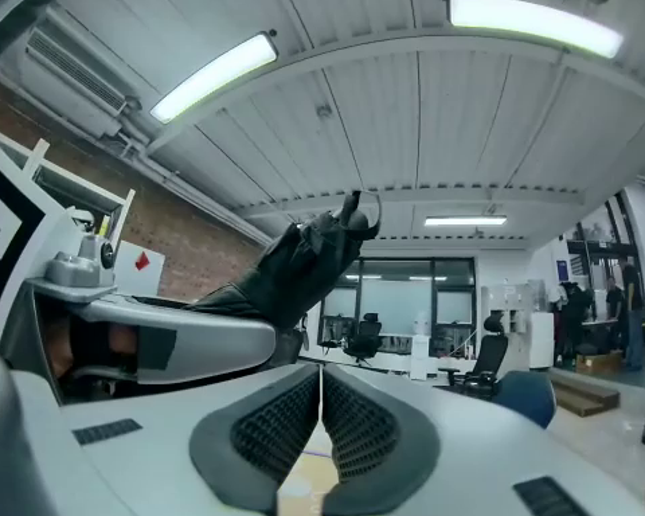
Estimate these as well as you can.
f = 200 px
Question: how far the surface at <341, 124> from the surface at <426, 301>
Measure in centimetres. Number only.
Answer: 379.2

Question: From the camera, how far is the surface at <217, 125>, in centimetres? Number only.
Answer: 190.7

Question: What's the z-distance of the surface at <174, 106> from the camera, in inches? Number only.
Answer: 48.4

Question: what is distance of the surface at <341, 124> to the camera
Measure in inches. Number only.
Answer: 72.6

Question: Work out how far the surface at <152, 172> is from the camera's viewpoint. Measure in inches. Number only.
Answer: 81.7

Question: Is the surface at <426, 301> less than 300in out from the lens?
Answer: yes

